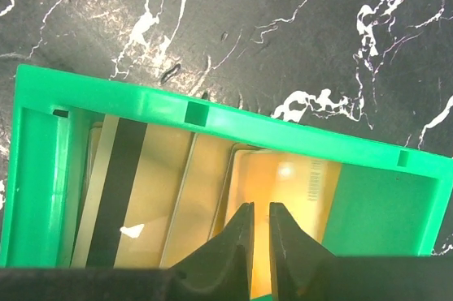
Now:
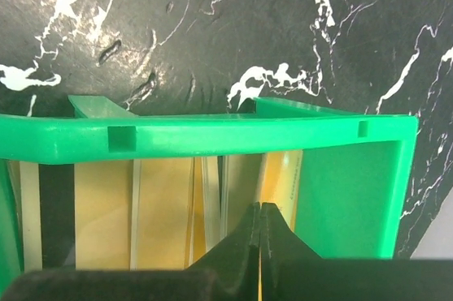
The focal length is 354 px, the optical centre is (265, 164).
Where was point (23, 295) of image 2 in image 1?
on the gripper
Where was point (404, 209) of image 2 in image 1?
[449, 244]
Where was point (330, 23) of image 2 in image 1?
[373, 53]
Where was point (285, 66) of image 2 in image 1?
[327, 91]
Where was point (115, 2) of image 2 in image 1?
[178, 31]
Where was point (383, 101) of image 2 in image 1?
[427, 129]
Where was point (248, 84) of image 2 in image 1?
[291, 107]
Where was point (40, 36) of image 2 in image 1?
[116, 59]
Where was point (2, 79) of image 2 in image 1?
hidden
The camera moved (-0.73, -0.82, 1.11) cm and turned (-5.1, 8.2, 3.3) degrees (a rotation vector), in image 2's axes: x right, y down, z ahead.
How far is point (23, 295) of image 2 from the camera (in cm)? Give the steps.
Match in image 1: it moves with the camera, so can't triangulate
Depth by eye ≈ 3.2 cm
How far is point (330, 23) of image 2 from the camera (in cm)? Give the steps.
Match in image 1: (373, 53)
Lens distortion: small
Corrected for the turn = (373, 53) rotated by (5.1, -8.2, -3.3) degrees = (315, 17)
Parallax in x = 315 - 330 = -15 px
Pixels from centre = 315 - 265 = 50 px
Depth = (focal length * move right - pixels from centre * move ahead) / parallax = (354 * (-0.73) - 50 * 1.11) / (-15) = (-258.42 - 55.5) / (-15) = -313.92 / (-15) = 20.9 cm
